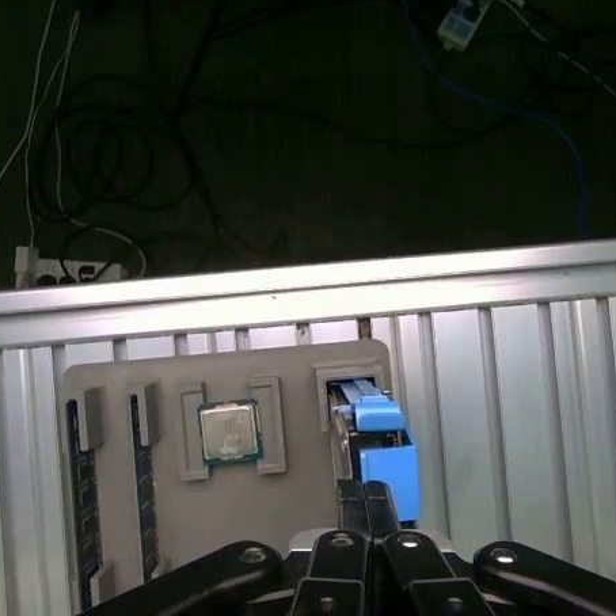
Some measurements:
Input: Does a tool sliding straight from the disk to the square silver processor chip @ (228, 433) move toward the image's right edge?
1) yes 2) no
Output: 2
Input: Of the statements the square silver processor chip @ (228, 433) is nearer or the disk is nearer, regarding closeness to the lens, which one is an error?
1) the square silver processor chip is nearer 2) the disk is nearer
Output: 1
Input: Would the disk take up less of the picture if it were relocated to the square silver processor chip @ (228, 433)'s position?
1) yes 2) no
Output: 1
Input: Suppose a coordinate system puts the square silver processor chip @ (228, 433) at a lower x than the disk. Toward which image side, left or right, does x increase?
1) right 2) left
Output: 1
